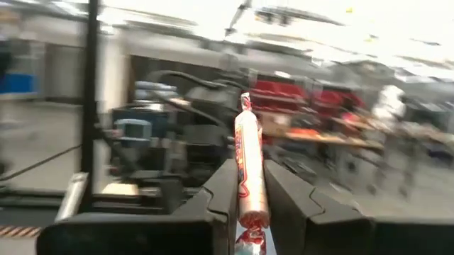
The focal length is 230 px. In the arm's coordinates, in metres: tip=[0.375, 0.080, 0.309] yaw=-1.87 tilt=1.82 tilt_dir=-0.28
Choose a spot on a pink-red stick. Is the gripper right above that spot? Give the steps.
Pink-red stick: at (247, 153)
Going straight down, the gripper lands at: (251, 167)
Offset right in the picture ≈ -0.002 m
Offset up in the picture ≈ -0.004 m
Picture right, in the arm's axes = (cos(yaw), sin(yaw)) = (cos(-1.87), sin(-1.87)) = (-0.295, -0.956)
Picture up, in the arm's axes = (-sin(yaw), cos(yaw)) = (0.956, -0.295)
Move = offset right × picture right + offset up × picture up = -0.002 × (-0.295, -0.956) + (-0.004) × (0.956, -0.295) = (-0.003, 0.003) m
New position = tip + move = (0.375, 0.080) + (-0.003, 0.003) = (0.372, 0.083) m
Distance to move = √((-0.003)² + 0.003²) = 0.004 m
Lined up (within 0.02 m)? 0.004 < 0.02, so yes
